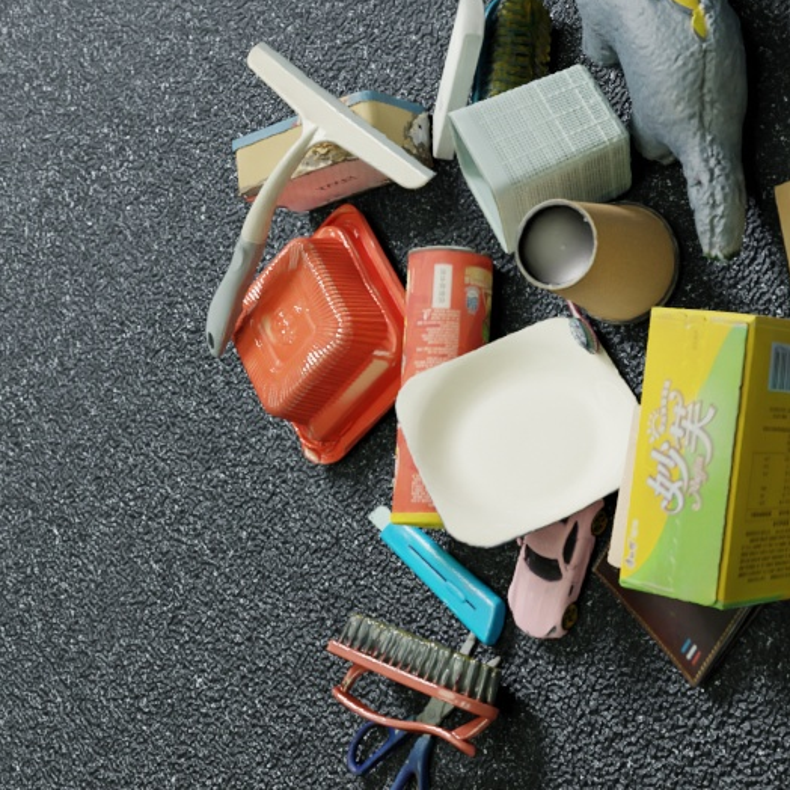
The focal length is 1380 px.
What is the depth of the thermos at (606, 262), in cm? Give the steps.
Edges: (515, 260), (679, 260)
Physical size parallel to the image plane ≈ 11.6 cm
Size in pixels = 679 − 515 = 164 px
Distance = focal length × physical size / size in pixels = 1380 × 11.6 / 164 = 97.6 cm
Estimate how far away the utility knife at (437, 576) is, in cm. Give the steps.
Edges: (379, 505), (501, 632)
Physical size parallel to the image plane ≈ 13.8 cm
Size in pixels = √((501 − 379)² + (632 − 505)²) = 176 px
Distance = focal length × physical size / size in pixels = 1380 × 13.8 / 176 = 108.2 cm
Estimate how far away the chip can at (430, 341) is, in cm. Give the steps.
Edges: (451, 247), (433, 528)
Physical size parallel to the image plane ≈ 22.0 cm
Size in pixels = √((451 − 433)² + (528 − 247)²) = 282 px
Distance = focal length × physical size / size in pixels = 1380 × 22.0 / 282 = 107.7 cm
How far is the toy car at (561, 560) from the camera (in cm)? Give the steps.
Edges: (594, 502), (559, 638)
Physical size parallel to the image plane ≈ 10.2 cm
Size in pixels = √((594 − 559)² + (638 − 502)²) = 140 px
Distance = focal length × physical size / size in pixels = 1380 × 10.2 / 140 = 100.5 cm
